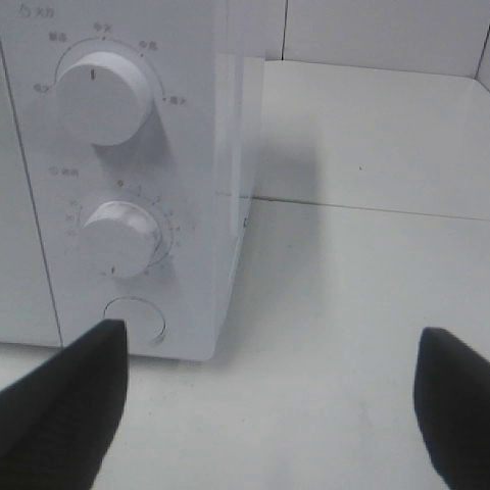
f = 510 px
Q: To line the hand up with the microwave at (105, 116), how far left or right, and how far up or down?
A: 71 millimetres left, then 37 millimetres up
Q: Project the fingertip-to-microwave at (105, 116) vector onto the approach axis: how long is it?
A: 121 millimetres
